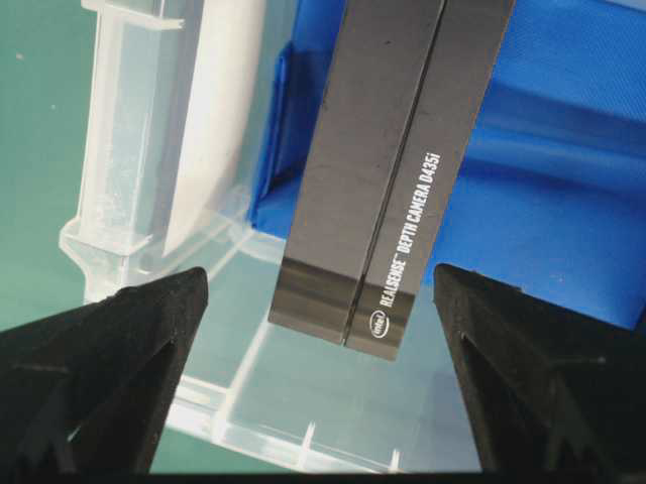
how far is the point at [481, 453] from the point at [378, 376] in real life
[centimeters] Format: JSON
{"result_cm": 15.2}
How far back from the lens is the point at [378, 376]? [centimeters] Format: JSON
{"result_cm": 27.1}
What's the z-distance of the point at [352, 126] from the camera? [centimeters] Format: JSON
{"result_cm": 22.1}
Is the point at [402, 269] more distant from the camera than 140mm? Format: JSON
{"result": true}
